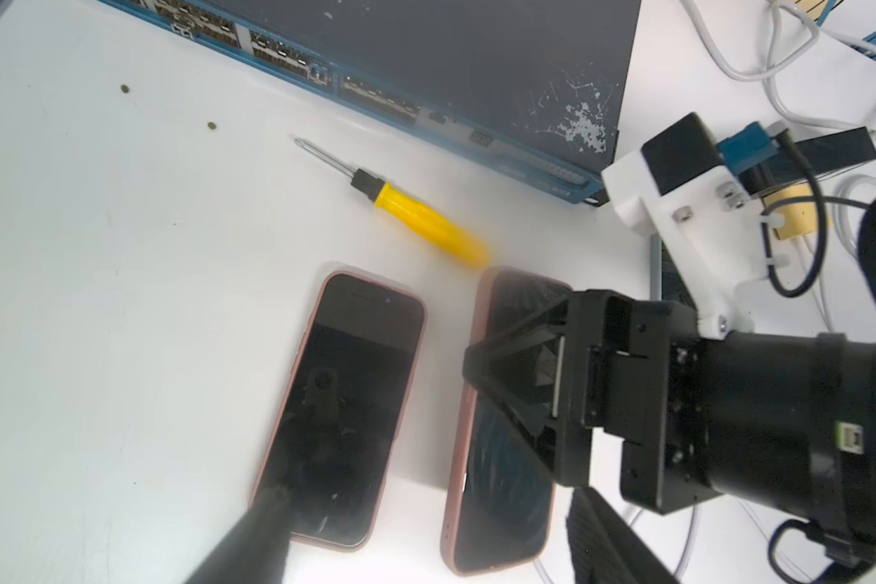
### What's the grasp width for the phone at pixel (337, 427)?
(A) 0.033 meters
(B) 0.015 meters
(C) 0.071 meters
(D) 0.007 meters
(C) 0.071 meters

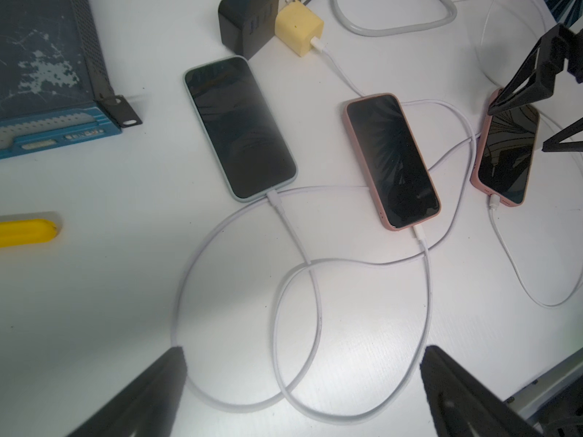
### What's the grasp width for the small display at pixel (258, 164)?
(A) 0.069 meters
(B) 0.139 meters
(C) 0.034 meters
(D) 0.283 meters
(A) 0.069 meters

